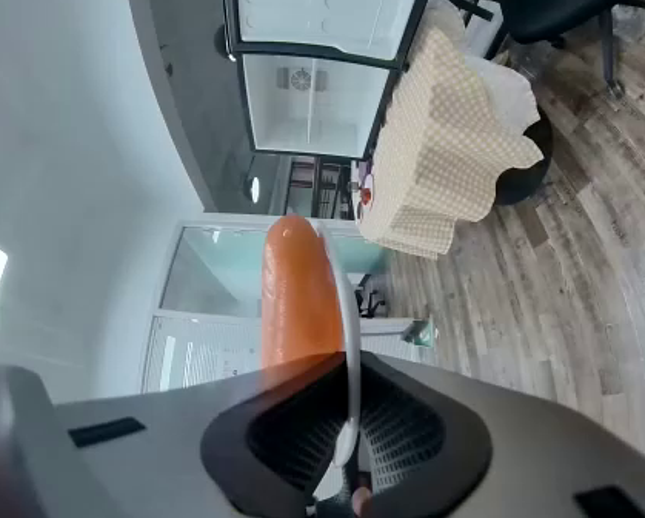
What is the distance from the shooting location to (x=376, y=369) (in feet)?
0.299

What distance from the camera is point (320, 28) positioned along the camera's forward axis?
0.366 m

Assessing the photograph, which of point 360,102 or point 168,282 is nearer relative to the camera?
point 360,102

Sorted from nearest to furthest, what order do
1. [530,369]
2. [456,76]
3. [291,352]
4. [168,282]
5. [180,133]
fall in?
[291,352] < [456,76] < [530,369] < [180,133] < [168,282]

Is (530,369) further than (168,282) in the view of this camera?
No

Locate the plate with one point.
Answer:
(348, 350)

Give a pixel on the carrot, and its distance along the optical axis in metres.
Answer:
(296, 293), 0.118 metres

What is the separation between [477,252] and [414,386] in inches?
50.67

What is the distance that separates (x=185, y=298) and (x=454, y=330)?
2295mm

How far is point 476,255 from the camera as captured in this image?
3.598 feet

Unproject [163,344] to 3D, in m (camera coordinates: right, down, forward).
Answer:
(-1.240, 0.669, 1.632)

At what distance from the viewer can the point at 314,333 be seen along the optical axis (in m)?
0.115

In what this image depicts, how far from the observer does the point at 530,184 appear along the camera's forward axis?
69.0 cm

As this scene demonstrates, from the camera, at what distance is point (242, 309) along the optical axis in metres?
2.676

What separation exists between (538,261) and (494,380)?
624 mm

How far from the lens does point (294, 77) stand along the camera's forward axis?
675 millimetres

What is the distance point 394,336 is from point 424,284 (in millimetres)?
521

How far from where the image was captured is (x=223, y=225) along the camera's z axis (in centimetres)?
216.0

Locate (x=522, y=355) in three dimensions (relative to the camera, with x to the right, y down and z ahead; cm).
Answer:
(84.3, 43.7, 75.5)
